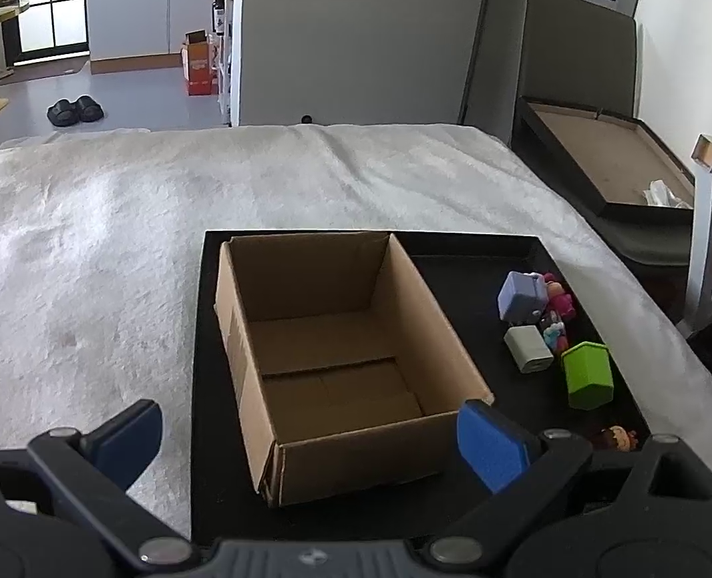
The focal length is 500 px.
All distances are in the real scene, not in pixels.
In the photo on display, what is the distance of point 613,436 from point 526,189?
1.537ft

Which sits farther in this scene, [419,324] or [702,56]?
[702,56]

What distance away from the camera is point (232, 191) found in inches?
26.10

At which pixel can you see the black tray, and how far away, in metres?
(211, 376), 0.390 metres

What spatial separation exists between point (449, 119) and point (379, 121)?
0.31 metres

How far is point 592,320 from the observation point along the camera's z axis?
53.5 centimetres

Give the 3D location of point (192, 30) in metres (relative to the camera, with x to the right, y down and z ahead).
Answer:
(-0.885, -1.452, 2.397)

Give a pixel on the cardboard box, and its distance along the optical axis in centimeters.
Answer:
(338, 363), 42.5 centimeters

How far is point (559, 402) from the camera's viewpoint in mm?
441

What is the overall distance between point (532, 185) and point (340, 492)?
0.61m

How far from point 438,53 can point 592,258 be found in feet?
4.58

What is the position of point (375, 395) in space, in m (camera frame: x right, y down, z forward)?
(0.016, 0.088, 0.406)

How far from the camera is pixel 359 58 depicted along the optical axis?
5.461ft

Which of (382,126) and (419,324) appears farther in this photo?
(382,126)

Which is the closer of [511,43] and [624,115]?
[624,115]

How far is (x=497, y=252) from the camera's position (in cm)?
59.4

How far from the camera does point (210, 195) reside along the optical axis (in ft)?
2.14

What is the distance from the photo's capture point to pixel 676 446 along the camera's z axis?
84 mm

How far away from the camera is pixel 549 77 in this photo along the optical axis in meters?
0.96
